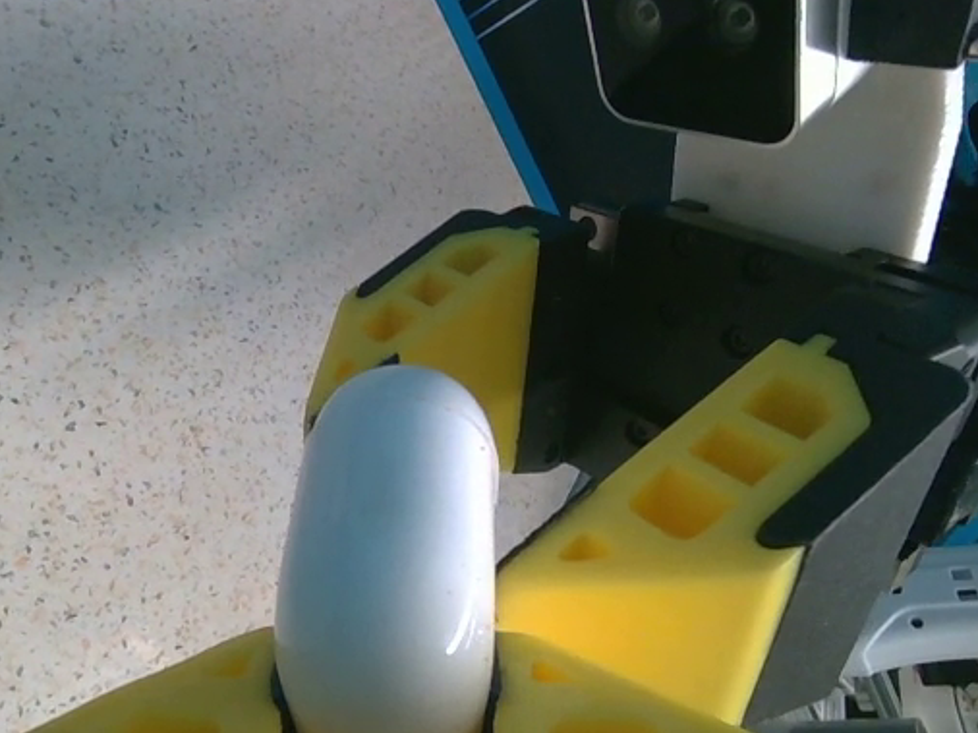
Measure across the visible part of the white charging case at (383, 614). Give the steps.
Physical size: about 2.0 cm
Edge pixels: (275, 612), (493, 617)
Apparent size = sqrt((493 - 275)^2 + (617 - 612)^2) = 218 px
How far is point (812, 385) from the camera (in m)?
0.11
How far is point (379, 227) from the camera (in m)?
0.45
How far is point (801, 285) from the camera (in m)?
0.13
